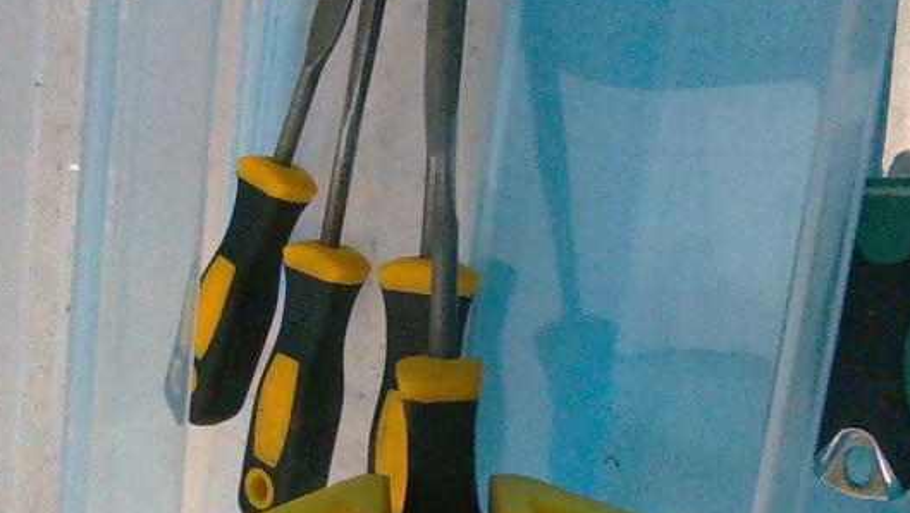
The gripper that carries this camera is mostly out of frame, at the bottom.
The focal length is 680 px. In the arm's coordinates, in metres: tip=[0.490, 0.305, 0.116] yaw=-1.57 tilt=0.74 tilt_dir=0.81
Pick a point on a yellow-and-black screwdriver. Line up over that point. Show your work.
Yellow-and-black screwdriver: at (437, 426)
Spot straight below the gripper: (440, 510)
Error right in the picture ≈ 0.003 m
Error up in the picture ≈ 0.013 m
Picture right, in the arm's axes = (cos(yaw), sin(yaw)) = (cos(-1.57), sin(-1.57)) = (0.001, -1.000)
Picture up, in the arm's axes = (-sin(yaw), cos(yaw)) = (1.000, 0.001)
Move = error right × picture right + error up × picture up = 0.003 × (0.001, -1.000) + 0.013 × (1.000, 0.001) = (0.013, -0.003) m
Goal = tip + move = (0.490, 0.305) + (0.013, -0.003) = (0.503, 0.302) m
Distance to move = √(0.013² + (-0.003)²) = 0.013 m
Already lined up (within 0.02 m)? 0.013 < 0.02, so yes
